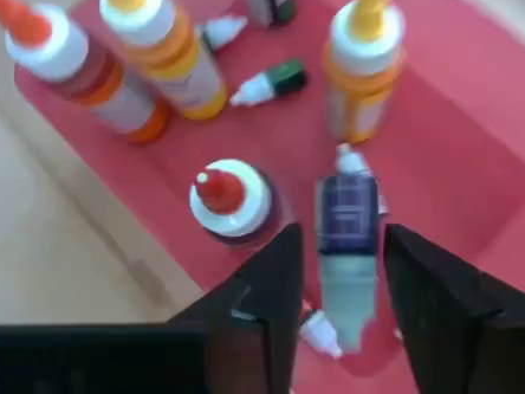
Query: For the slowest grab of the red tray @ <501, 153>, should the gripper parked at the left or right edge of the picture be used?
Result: left
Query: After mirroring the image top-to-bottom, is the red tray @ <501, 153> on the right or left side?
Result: right
